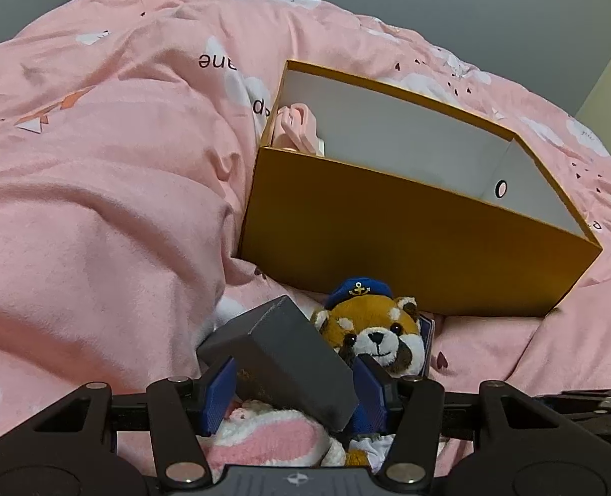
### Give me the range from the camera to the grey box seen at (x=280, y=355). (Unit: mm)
The scene depth at the grey box seen at (x=280, y=355) is 171 mm.

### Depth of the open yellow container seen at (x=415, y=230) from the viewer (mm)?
From where the picture was taken, the open yellow container seen at (x=415, y=230) is about 249 mm away.

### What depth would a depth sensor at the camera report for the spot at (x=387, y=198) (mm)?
The camera's distance to the spot at (x=387, y=198) comes out to 233 mm.

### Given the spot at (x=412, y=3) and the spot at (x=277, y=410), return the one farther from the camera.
Comparing the spot at (x=277, y=410) and the spot at (x=412, y=3), the more distant object is the spot at (x=412, y=3).

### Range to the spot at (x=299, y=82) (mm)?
The distance from the camera to the spot at (x=299, y=82) is 384 mm.

